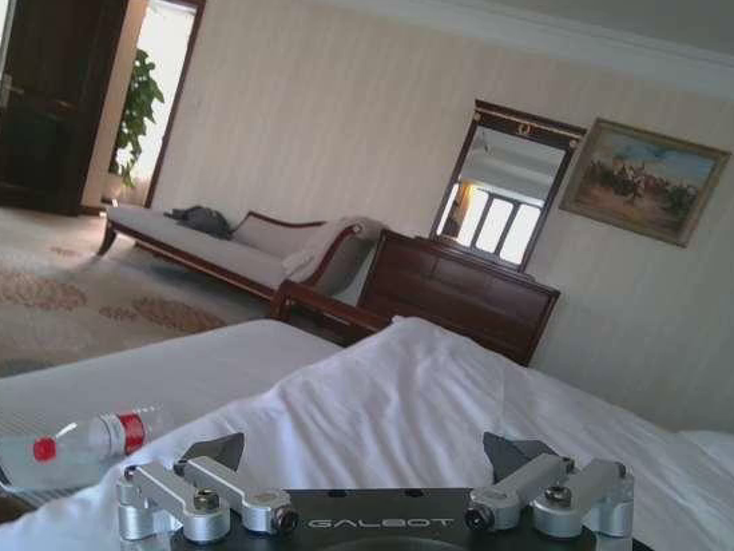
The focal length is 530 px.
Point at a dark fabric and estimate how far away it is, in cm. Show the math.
Location: (202, 218)
Edge pixels: (174, 209), (229, 228)
Size in pixels = √((229 − 174)² + (228 − 209)²) = 58 px
True size ≈ 45.6 cm
Distance = focal length × true size / size in pixels = 530 × 45.6 / 58 = 416.7 cm
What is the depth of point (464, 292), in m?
3.221
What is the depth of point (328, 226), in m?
3.457
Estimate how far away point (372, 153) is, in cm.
377.2
